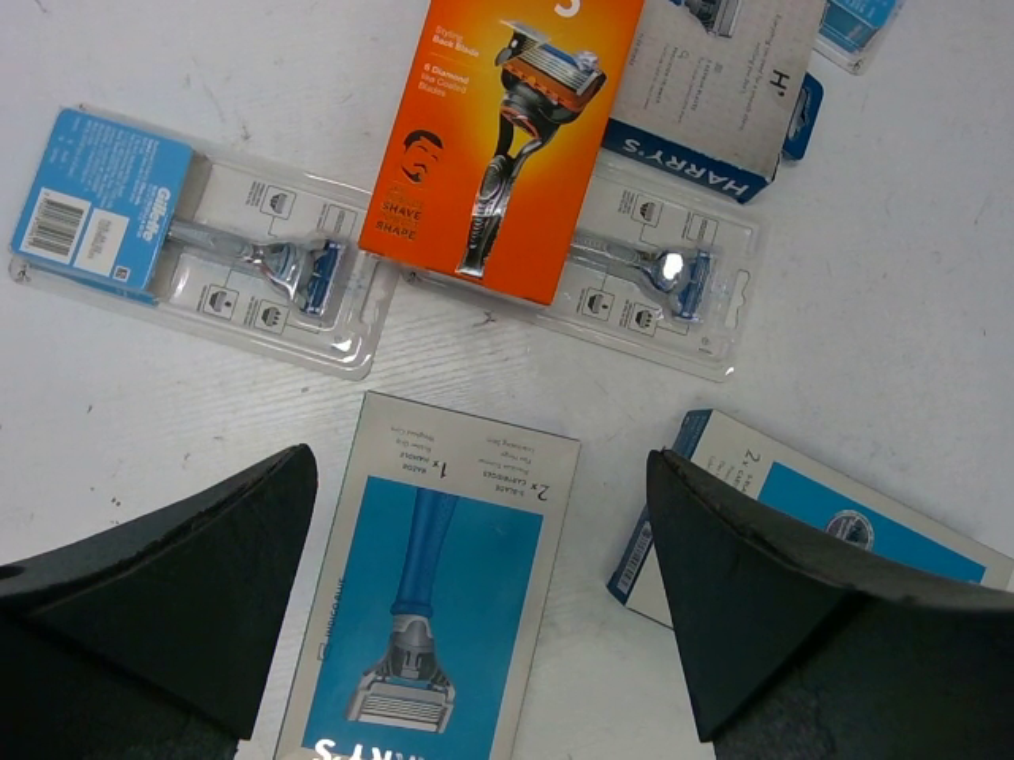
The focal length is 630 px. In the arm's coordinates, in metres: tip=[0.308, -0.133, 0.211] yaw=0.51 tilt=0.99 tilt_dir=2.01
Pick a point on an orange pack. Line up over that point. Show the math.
Orange pack: at (512, 86)
Where the gripper would land: (464, 453)
Offset right in the picture ≈ 0.019 m
Offset up in the picture ≈ 0.178 m
Picture right, in the arm's axes = (cos(yaw), sin(yaw)) = (cos(0.51), sin(0.51)) = (0.873, 0.488)
Picture up, in the arm's axes = (-sin(yaw), cos(yaw)) = (-0.488, 0.873)
Move = offset right × picture right + offset up × picture up = 0.019 × (0.873, 0.488) + 0.178 × (-0.488, 0.873) = (-0.070, 0.165) m
Goal = tip + move = (0.308, -0.133) + (-0.070, 0.165) = (0.238, 0.032) m
Distance to move = √((-0.070)² + 0.165²) = 0.179 m
Already lined up (within 0.02 m)? 0.179 ≥ 0.02, so no
